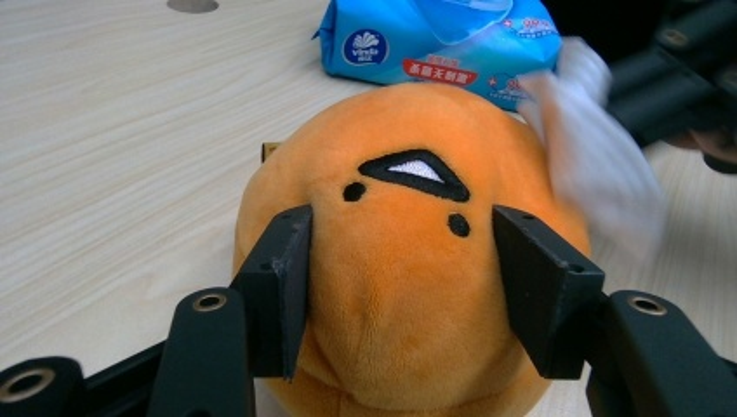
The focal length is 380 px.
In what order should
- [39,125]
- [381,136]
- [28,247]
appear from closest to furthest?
[381,136] < [28,247] < [39,125]

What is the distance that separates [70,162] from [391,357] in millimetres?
229

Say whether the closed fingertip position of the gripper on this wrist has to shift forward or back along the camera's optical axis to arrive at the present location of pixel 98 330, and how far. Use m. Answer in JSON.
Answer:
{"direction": "forward", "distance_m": 0.040}

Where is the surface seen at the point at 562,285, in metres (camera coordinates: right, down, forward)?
(0.035, 0.014, 0.068)

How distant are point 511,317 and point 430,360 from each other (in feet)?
0.070

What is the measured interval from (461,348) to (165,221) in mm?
171

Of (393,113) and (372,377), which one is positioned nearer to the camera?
(372,377)

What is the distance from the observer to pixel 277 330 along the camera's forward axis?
2.76 inches

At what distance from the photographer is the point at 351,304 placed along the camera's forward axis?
0.268ft

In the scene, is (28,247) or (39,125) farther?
(39,125)

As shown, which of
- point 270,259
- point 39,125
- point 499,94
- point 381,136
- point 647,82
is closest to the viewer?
point 270,259

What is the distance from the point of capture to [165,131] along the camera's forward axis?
245 mm

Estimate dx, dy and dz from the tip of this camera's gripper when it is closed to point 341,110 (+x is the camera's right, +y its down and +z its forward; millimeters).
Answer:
(-18, -38, 4)

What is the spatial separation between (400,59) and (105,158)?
0.217 meters

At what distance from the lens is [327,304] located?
8.4cm

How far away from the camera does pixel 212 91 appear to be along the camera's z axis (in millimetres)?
284

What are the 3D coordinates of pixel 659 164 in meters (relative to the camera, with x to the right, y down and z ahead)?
(0.238, -0.037, 0.306)

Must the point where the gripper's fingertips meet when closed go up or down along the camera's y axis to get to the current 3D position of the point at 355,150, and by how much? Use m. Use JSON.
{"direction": "up", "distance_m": 0.023}

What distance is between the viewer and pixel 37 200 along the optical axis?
193 millimetres

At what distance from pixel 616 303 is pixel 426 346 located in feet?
0.119

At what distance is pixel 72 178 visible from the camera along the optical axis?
207 millimetres

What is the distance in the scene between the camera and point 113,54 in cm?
29.9

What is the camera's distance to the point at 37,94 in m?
0.252

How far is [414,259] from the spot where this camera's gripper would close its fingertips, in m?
0.030

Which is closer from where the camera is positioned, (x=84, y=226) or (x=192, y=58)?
(x=84, y=226)

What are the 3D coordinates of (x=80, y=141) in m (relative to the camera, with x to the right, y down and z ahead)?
(-0.174, -0.041, 0.227)

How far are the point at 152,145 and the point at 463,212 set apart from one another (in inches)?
8.51
